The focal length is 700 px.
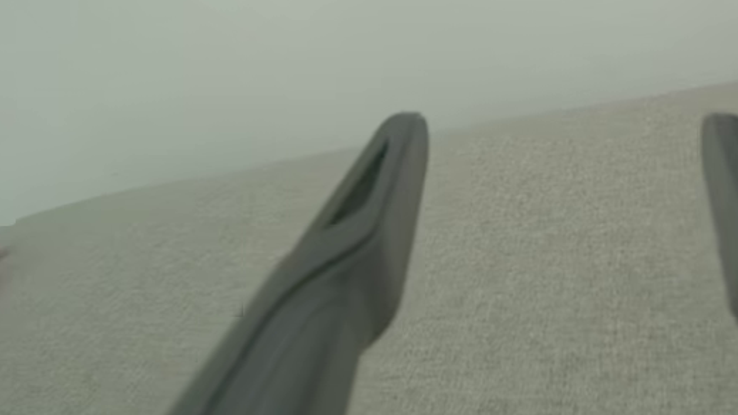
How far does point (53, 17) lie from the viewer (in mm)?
869

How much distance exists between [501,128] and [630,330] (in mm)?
242

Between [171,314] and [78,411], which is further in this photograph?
[171,314]

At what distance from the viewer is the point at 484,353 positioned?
0.308 meters

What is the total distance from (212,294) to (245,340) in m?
0.382

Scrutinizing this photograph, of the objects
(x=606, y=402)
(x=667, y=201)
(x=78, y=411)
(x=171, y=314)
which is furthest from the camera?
(x=171, y=314)

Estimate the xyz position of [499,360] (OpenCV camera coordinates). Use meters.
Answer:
(0.055, 0.064, 0.300)

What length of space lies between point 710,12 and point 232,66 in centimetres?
51.3

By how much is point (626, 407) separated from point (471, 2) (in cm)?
47.9

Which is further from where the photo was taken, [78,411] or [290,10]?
[290,10]

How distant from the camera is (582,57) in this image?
63.7cm

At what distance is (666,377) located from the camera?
0.254m

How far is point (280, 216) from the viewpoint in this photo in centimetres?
50.7

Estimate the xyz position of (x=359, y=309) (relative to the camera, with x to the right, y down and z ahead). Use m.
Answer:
(-0.001, 0.012, 0.088)

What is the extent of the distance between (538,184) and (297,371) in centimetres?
33.8

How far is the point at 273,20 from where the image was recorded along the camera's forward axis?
0.753m

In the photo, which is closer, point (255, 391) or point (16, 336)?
point (255, 391)

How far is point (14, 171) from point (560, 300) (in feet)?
3.068

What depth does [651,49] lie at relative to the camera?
1.979ft

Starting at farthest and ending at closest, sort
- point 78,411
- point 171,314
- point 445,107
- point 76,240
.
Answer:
point 445,107 → point 76,240 → point 171,314 → point 78,411

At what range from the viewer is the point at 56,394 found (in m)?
0.435

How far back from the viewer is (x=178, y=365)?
0.406 metres

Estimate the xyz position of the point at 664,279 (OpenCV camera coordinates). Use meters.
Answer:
(0.127, 0.033, 0.290)
